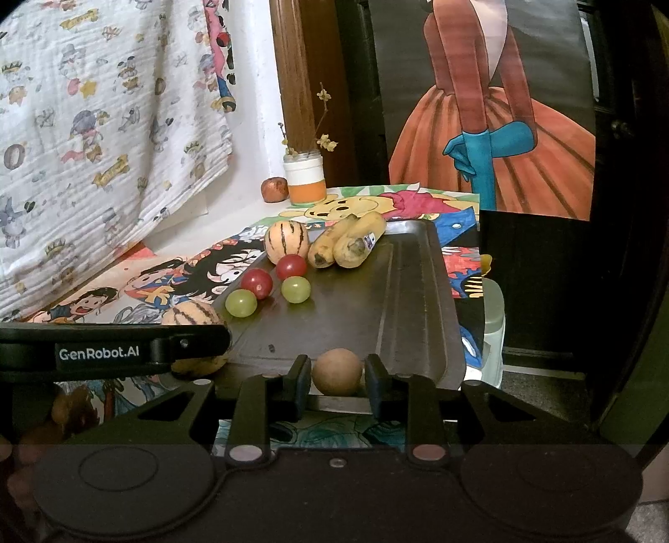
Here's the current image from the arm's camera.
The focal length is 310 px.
[request] What's the as-the-crow-flies distance from the surface at column 165, row 264 to the surface at column 124, row 304? Report lengths in cm. A rough figure will do.
[reply] 14 cm.
[request] Okay, the surface at column 143, row 223 versus the surface at column 226, row 135: which one's closer to the camera?
[reply] The surface at column 143, row 223.
[request] The surface at column 295, row 138 from the surface at column 143, row 223, distance? Report lengths in cm. A rough figure will do.
[reply] 40 cm.
